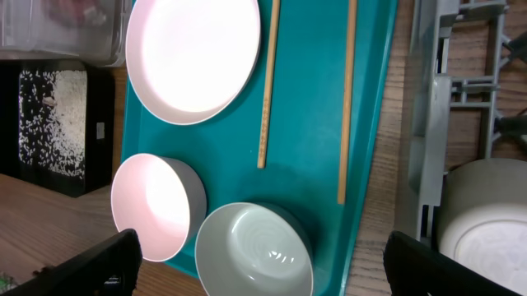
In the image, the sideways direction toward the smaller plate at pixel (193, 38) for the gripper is left.
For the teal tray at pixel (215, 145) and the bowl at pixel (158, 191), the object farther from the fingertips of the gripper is the bowl.
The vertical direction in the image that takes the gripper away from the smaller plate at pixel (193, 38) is down.
